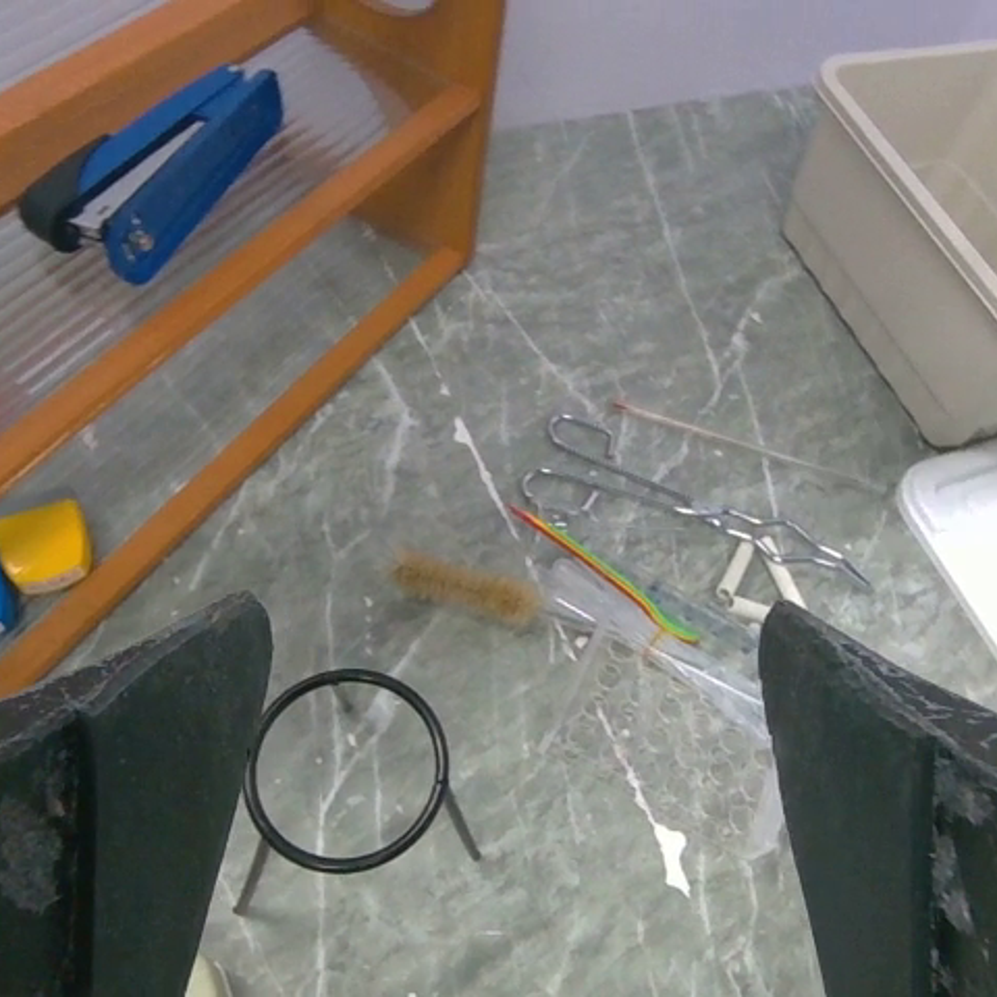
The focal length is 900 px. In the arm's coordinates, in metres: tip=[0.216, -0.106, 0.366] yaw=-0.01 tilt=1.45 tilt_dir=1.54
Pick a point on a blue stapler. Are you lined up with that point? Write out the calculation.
Blue stapler: at (125, 196)
Where the gripper would land if lowered straight down: (411, 912)
Gap right in the image ~ -0.172 m
Gap up in the image ~ 0.286 m
Image right, in the arm's axes = (cos(yaw), sin(yaw)) = (cos(-0.01), sin(-0.01)) = (1.000, -0.010)
Image up, in the arm's axes = (-sin(yaw), cos(yaw)) = (0.010, 1.000)
Move = gap right * image right + gap up * image up = -0.172 * (1.000, -0.010) + 0.286 * (0.010, 1.000) = (-0.169, 0.288) m
Goal = tip + move = (0.216, -0.106) + (-0.169, 0.288) = (0.047, 0.182) m
Distance to move = sqrt((-0.169)**2 + 0.288**2) = 0.334 m
Lined up (within 0.02 m)? 0.334 >= 0.02, so no
